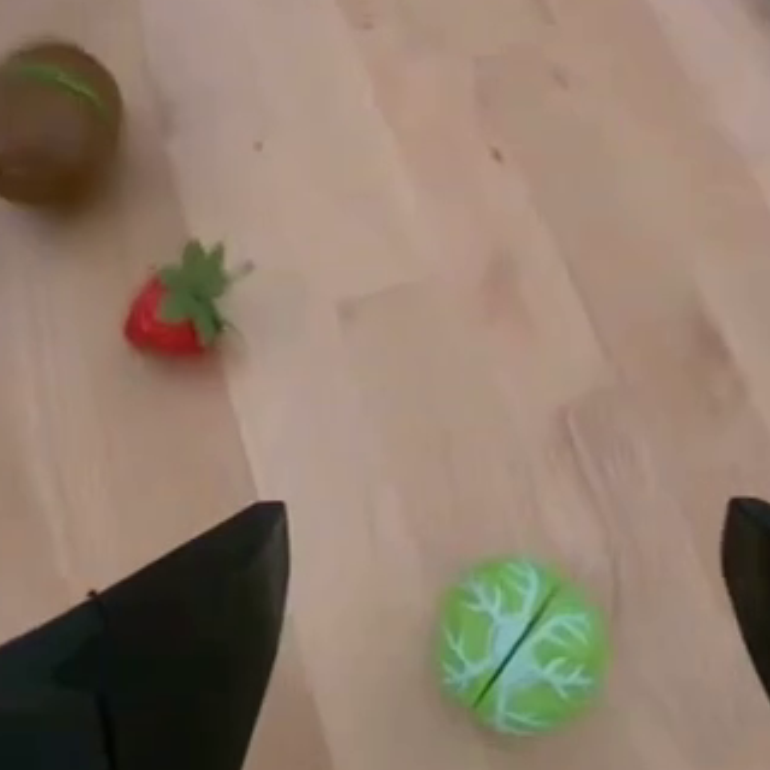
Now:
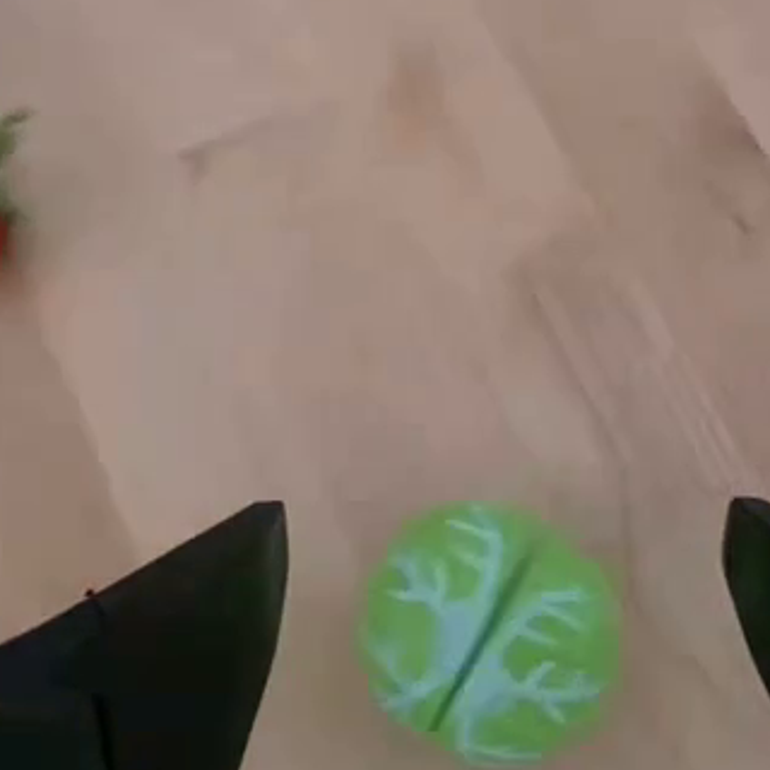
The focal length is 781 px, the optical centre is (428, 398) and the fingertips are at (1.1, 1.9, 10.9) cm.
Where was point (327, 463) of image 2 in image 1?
[416, 520]
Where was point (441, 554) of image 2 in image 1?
[499, 584]
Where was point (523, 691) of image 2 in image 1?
[544, 675]
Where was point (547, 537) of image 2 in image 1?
[565, 584]
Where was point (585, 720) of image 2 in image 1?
[581, 704]
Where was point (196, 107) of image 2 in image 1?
[353, 273]
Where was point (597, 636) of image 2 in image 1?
[594, 648]
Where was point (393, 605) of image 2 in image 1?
[465, 612]
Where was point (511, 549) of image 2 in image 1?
[543, 587]
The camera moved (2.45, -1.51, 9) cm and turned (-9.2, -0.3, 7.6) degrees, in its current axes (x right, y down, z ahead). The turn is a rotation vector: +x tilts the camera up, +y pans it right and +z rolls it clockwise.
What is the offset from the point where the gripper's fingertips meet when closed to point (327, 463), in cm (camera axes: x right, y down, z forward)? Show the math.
Match in image 1: (416, 520)
Lens distortion: small
Without the rotation = (416, 520) rotated by (9.2, 0.3, -7.6) degrees = (428, 394)
Parallax in x = 428 − 327 = 101 px
Pixels from centre = 428 − 428 = 0 px
Depth = (focal length × move right − pixels from centre × move ahead) / parallax = (781 × 2.45 − 0 × 9) / 101 = (1913.45 − 0) / 101 = 1913.45 / 101 = 18.9 cm
Right of the camera = (x − centre x) × depth / focal length = (327 − 428) × 18.9 / 781 = -2.4 cm
Down from the camera = (y − centre y) × depth / focal length = (463 − 398) × 18.9 / 781 = 1.6 cm
From the fingertips = (right, down, depth) − fingertips = (-2.4, 1.6, 18.9) − (1.1, 1.9, 10.9) = (-3.5, -0.3, 8.0) cm
Would the fingertips close on that exact spot? no
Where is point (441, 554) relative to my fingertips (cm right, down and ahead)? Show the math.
Match in image 1: (499, 584)
Lens distortion: small
Without the rotation = (499, 584) rotated by (9.2, 0.3, -7.6) degrees = (517, 445)
Parallax in y = 445 − 554 = -109 px
Pixels from centre = 445 − 398 = 47 px
Depth = (focal length × move down − pixels from centre × move ahead) / parallax = (781 × (-1.51) − 47 × 9) / (-109) = (-1179.31 − 423) / (-109) = -1602.31 / (-109) = 14.7 cm
Right of the camera = (x − centre x) × depth / focal length = (441 − 428) × 14.7 / 781 = 0.2 cm
Down from the camera = (y − centre y) × depth / focal length = (554 − 398) × 14.7 / 781 = 2.9 cm
From the fingertips = (right, down, depth) − fingertips = (0.2, 2.9, 14.7) − (1.1, 1.9, 10.9) = (-0.9, 1.0, 3.8) cm
Would the fingertips close on that exact spot? no
